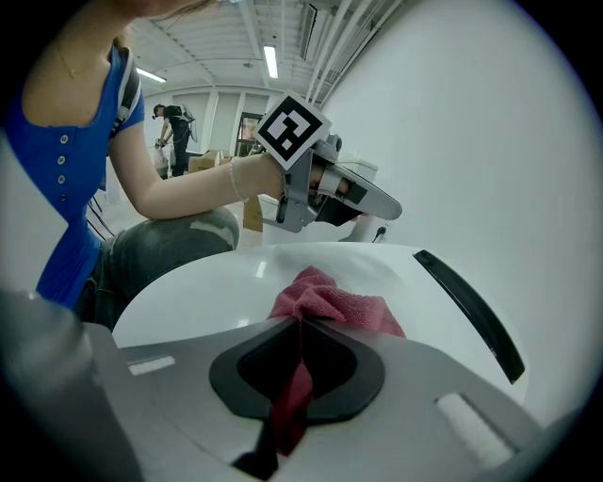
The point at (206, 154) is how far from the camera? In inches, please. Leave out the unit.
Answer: 96.2
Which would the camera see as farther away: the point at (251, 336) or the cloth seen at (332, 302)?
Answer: cloth seen at (332, 302)
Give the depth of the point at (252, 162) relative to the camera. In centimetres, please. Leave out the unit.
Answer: 17.4
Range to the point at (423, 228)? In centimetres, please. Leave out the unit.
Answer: 45.6
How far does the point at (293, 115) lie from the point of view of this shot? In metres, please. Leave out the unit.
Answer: 0.116
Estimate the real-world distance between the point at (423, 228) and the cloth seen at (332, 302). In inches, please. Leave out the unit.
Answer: 22.9
